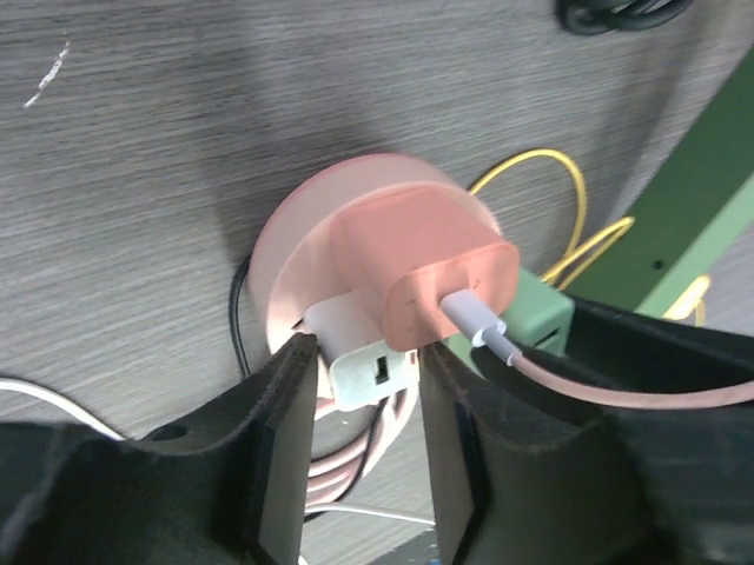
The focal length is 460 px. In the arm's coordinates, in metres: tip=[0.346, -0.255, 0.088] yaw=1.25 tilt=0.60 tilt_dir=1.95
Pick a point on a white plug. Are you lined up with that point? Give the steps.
White plug: pixel (368, 371)
Spot straight below the gripper: (367, 341)
Error right in the picture: about -0.003 m
Error up in the picture: about -0.006 m
Picture right, in the arm's axes = (cos(yaw), sin(yaw)) = (cos(1.25), sin(1.25)) = (0.315, 0.949)
Picture up, in the arm's axes = (-sin(yaw), cos(yaw)) = (-0.949, 0.315)
Move = error right * picture right + error up * picture up = -0.003 * (0.315, 0.949) + (-0.006) * (-0.949, 0.315) = (0.005, -0.005) m
Goal = tip + move = (0.346, -0.255) + (0.005, -0.005) = (0.351, -0.260) m
Length of the move = sqrt(0.005^2 + (-0.005)^2) = 0.007 m
Lined up (within 0.02 m)? 0.007 < 0.02, so yes
